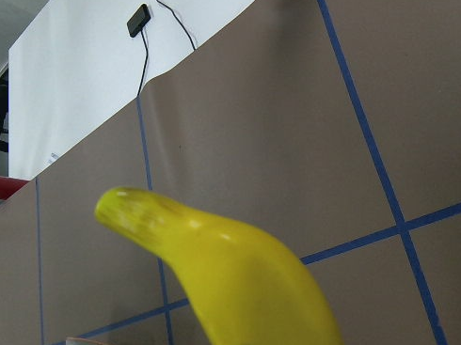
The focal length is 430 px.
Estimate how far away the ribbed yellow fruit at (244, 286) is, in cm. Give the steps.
True size ≈ 3.7 cm
Opposite edges: (199, 320), (291, 252)
Apparent size = √((291 − 199)² + (320 − 252)²) = 114 px
Distance = focal length × true size ÷ apparent size = 430 × 3.7 ÷ 114 = 14.0 cm
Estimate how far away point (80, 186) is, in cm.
91.4
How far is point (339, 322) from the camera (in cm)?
50.5
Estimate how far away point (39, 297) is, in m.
0.952
